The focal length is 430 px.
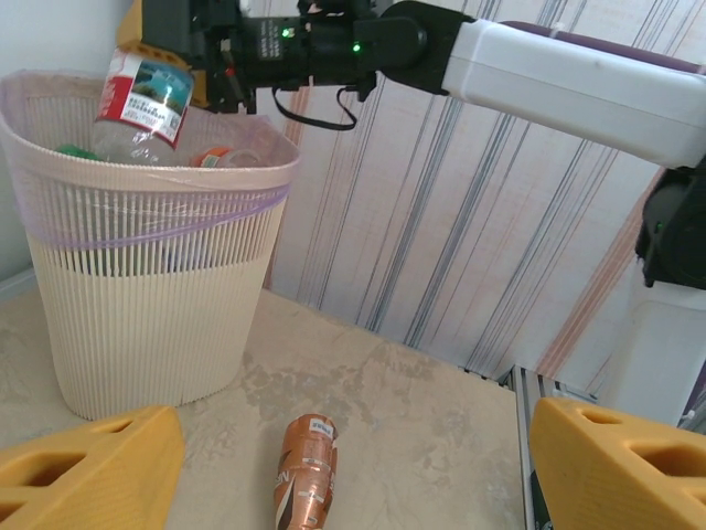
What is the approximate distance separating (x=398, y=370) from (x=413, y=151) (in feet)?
1.081

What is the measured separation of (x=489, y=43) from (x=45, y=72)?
422 millimetres

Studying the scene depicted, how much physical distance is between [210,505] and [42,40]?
24.74 inches

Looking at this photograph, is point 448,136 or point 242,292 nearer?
point 242,292

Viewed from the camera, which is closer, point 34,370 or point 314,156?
point 34,370

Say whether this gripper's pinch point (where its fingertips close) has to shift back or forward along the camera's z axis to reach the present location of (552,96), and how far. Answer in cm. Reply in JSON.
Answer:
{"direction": "forward", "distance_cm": 20.9}

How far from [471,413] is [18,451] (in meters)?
0.615

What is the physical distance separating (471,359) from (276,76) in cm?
58.8

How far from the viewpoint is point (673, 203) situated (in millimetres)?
293

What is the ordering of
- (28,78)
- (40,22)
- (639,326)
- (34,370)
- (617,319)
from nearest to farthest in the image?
1. (639,326)
2. (28,78)
3. (34,370)
4. (40,22)
5. (617,319)

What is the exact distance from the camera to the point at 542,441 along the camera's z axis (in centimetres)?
8.8

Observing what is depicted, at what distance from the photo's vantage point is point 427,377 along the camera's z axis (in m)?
0.655

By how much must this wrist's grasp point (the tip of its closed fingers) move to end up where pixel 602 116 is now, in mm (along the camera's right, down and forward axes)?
(175, -135, 201)

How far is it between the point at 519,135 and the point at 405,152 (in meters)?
0.161

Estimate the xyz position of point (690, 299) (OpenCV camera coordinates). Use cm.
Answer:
(24.9, 2.7, 31.0)

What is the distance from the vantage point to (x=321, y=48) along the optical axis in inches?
13.29

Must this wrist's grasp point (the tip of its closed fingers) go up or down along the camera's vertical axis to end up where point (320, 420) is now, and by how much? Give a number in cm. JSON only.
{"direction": "down", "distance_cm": 13.1}

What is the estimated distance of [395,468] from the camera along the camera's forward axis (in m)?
0.500

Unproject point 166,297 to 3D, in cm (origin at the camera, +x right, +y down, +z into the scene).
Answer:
(-16.4, 3.2, 38.6)

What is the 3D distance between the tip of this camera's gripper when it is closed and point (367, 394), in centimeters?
51.9

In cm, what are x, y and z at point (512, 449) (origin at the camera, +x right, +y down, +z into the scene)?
(22.0, 25.1, 57.2)

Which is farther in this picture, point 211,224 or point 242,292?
point 242,292

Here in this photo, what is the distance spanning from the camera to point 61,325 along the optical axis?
370 mm

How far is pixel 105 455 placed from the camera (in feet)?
0.226

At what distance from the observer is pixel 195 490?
418 mm

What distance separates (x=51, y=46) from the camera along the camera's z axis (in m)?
0.594

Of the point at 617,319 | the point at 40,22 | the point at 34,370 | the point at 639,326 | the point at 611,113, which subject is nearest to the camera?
the point at 611,113
